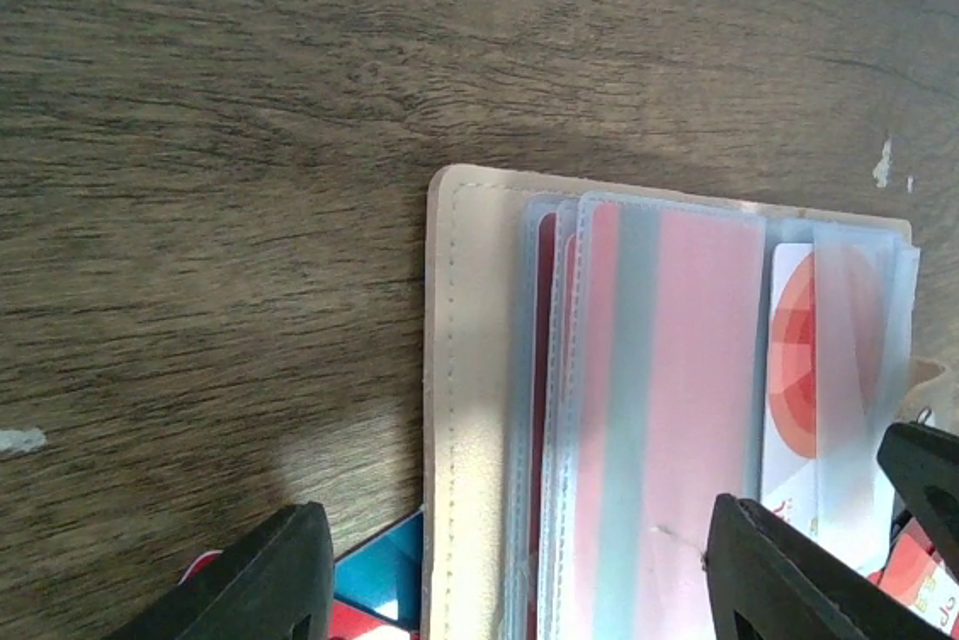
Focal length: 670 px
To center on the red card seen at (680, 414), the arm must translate right.
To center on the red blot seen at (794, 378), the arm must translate right.
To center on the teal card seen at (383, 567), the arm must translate left.
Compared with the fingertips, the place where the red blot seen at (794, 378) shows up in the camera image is higher.
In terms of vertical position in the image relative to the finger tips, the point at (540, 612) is further down.
